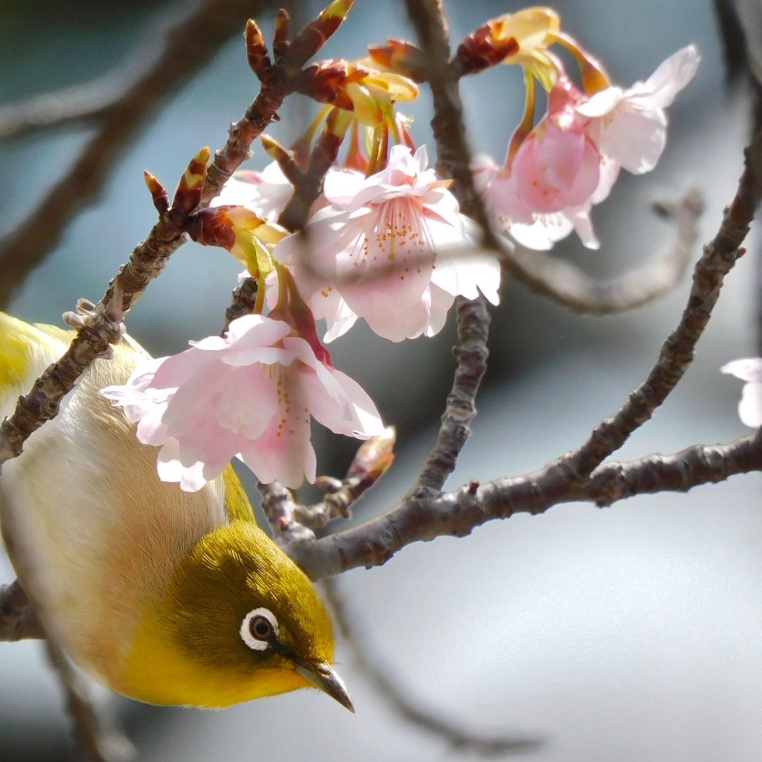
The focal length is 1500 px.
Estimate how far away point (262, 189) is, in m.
0.204
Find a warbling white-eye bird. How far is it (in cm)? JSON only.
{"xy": [128, 526], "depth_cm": 25.6}
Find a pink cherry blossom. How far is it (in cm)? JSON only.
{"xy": [242, 405], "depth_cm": 18.2}
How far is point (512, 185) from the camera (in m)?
0.206
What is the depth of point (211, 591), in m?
0.258
